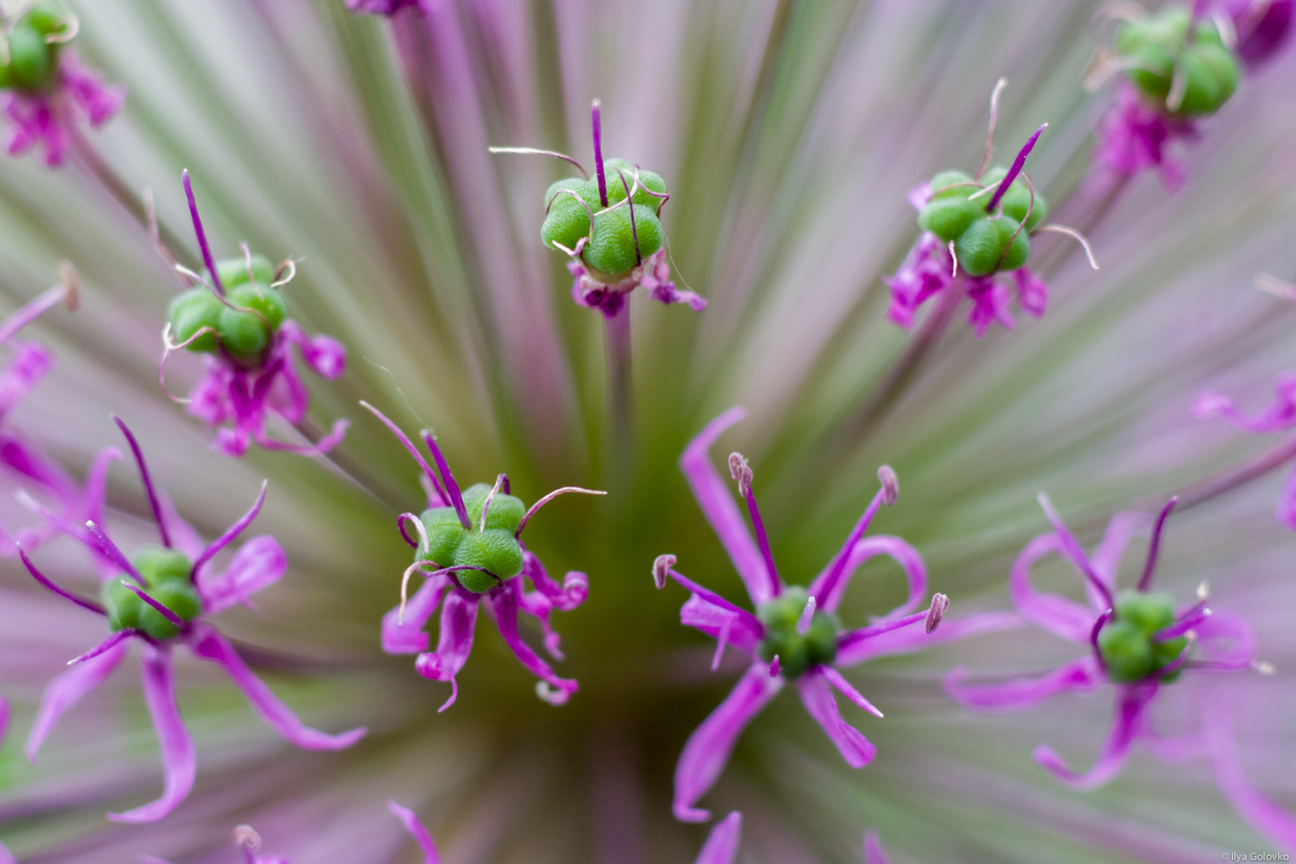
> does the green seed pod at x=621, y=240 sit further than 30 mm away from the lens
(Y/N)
Y
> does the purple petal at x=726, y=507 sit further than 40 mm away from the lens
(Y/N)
Y
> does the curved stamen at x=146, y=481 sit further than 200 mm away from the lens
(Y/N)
N
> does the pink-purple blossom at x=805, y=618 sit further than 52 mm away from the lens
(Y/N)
Y
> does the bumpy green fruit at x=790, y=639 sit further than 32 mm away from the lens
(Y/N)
Y
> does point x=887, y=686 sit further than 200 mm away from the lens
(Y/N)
N
